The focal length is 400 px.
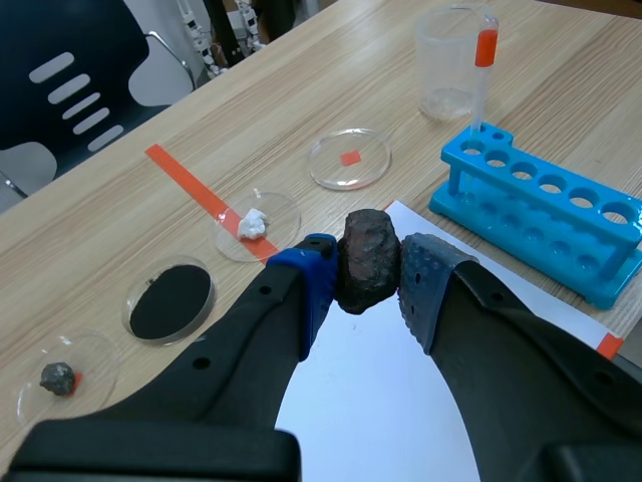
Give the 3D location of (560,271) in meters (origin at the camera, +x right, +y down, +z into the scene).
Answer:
(0.179, 0.018, 0.298)

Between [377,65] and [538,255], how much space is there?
0.35 metres

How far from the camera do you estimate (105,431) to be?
0.05 m

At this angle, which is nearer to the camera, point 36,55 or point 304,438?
point 304,438

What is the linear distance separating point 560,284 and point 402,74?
1.111 feet

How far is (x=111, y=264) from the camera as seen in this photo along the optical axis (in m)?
0.41

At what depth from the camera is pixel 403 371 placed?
0.29 metres

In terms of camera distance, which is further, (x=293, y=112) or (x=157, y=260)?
(x=293, y=112)

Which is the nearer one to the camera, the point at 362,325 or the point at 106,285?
the point at 362,325

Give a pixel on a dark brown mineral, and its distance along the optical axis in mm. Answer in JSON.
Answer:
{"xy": [366, 259], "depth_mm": 125}

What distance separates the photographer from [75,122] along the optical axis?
1029 mm

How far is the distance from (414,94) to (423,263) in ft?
1.40

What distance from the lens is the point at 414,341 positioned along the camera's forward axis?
11.90 inches

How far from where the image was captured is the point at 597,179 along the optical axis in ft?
1.18

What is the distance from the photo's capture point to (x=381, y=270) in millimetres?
125

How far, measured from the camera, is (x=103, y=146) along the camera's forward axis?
44.33 inches

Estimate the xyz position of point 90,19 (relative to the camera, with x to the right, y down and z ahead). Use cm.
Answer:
(-54.9, -53.7, 91.5)

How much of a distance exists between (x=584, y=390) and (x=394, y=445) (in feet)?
0.74
